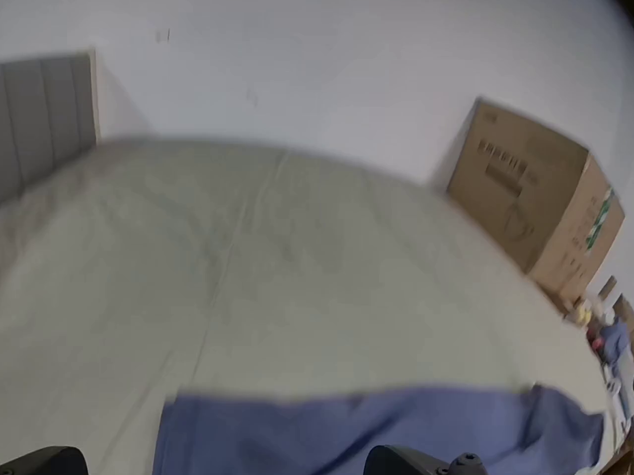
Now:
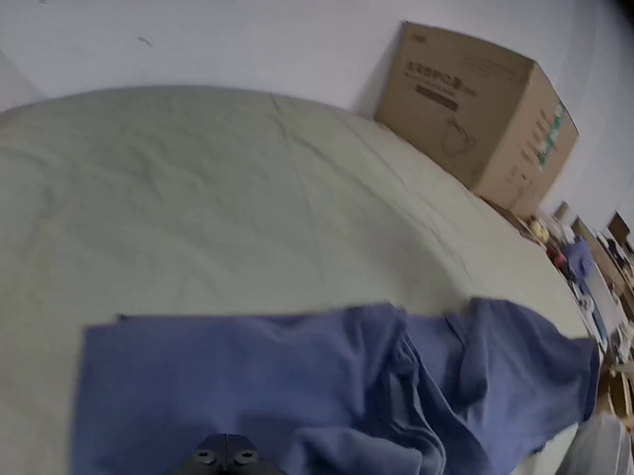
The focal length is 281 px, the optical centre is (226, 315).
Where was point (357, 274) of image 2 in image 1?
[436, 356]
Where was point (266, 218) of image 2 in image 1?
[379, 307]
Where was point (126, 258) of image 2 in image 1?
[294, 327]
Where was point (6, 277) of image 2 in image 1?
[197, 323]
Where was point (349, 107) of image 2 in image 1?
[425, 182]
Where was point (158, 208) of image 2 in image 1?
[307, 288]
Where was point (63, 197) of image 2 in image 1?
[227, 261]
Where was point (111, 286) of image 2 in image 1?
[288, 347]
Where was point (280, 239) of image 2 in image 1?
[389, 326]
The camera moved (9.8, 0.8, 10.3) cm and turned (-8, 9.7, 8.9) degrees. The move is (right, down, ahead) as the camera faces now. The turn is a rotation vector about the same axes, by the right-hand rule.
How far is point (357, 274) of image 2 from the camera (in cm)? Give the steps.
In image 1: (436, 356)
Lens distortion: too large to triangulate
Estimated depth ≈ 23.0 cm
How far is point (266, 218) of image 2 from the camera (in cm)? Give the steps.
In image 1: (379, 307)
Lens distortion: too large to triangulate
Estimated depth ≈ 26.1 cm
